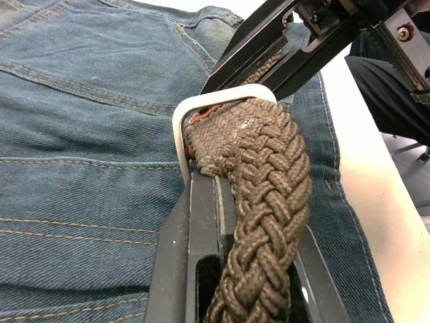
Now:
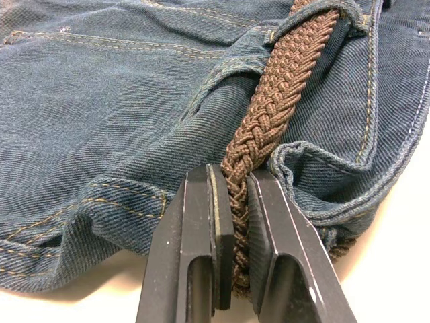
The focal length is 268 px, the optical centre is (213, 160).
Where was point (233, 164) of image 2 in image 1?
moved
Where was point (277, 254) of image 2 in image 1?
moved
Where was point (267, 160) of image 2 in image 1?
moved
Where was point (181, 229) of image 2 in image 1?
on the gripper
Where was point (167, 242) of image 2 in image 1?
on the gripper
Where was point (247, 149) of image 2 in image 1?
moved
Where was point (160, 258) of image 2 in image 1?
on the gripper
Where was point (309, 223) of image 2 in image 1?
on the gripper
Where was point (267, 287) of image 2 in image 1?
on the gripper
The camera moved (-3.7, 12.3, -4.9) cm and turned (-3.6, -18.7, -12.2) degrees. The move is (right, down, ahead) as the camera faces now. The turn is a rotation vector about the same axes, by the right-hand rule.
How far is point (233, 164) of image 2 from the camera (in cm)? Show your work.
Match in image 1: it moved, so can't triangulate
Depth ~ 9.1 cm
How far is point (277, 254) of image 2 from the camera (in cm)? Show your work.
Match in image 1: it moved, so can't triangulate
Depth ~ 5.8 cm
